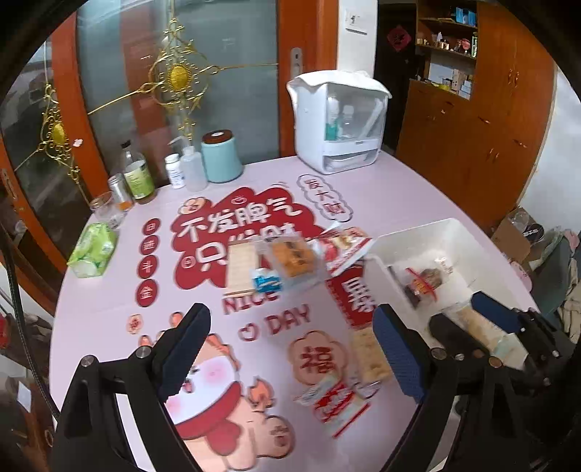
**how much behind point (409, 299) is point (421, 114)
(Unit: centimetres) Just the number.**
126.8

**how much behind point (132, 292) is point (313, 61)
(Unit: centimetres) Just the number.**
16.0

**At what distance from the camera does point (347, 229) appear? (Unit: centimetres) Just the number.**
48.5

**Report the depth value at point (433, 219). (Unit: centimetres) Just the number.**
51.7

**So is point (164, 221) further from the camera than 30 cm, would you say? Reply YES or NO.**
YES

